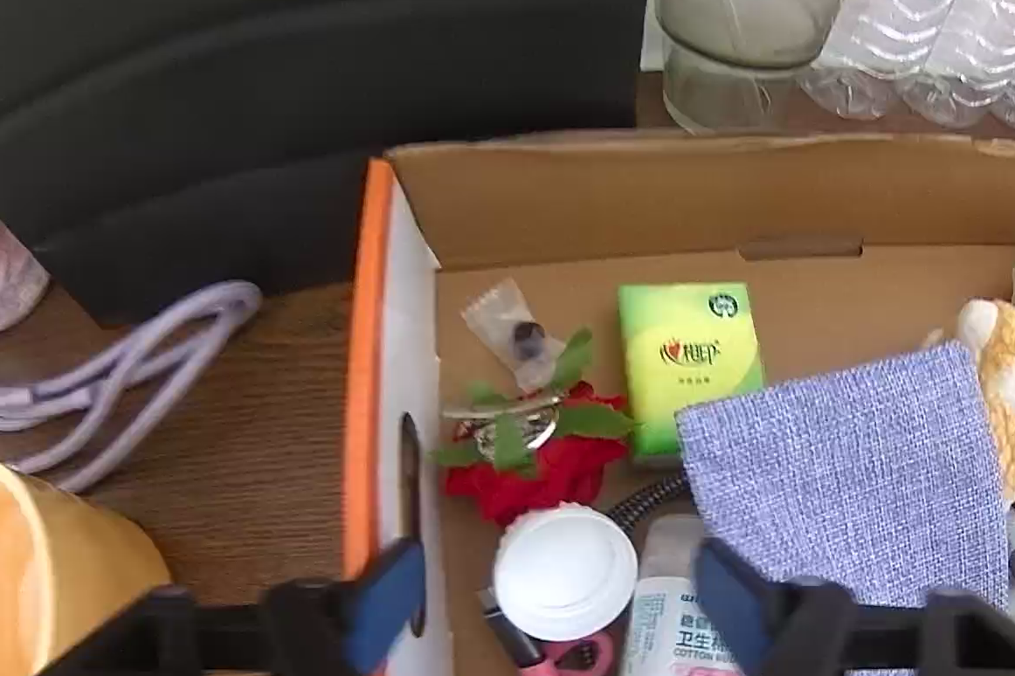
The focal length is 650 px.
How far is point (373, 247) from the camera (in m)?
0.185
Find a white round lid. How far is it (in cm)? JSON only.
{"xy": [565, 568], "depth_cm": 17.9}
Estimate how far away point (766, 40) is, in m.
0.227
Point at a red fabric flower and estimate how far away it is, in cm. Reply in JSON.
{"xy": [548, 472], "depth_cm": 19.1}
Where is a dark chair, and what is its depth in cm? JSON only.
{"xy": [259, 26], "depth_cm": 15.3}
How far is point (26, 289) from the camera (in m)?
0.257
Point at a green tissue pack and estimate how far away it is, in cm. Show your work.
Location: (687, 358)
Opposite edges: (625, 374), (759, 358)
Size in pixels = sqrt((759 - 625)^2 + (374 - 358)^2) = 135 px
Actual size: about 4.9 cm
Depth = focal length * actual size / size in pixels = 650 * 4.9 / 135 = 23.6 cm
